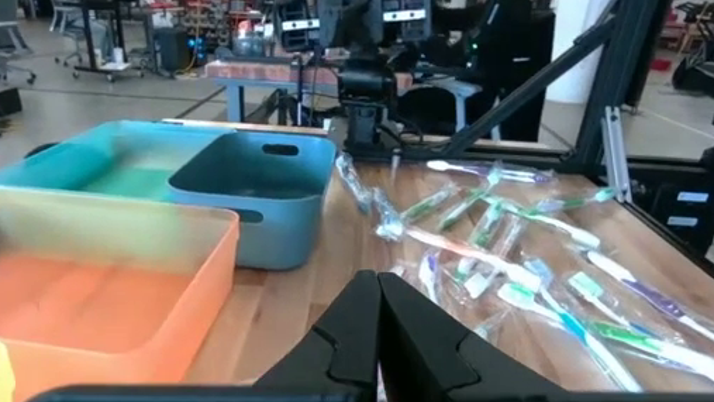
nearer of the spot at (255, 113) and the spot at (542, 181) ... The spot at (542, 181)
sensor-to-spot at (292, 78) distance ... 1.7 meters
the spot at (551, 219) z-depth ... 0.6 meters
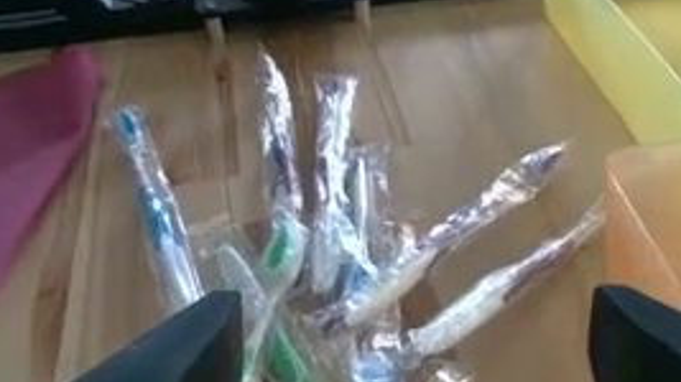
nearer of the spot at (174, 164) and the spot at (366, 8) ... The spot at (174, 164)
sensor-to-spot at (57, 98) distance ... 0.5 meters
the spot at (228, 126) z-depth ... 0.5 meters
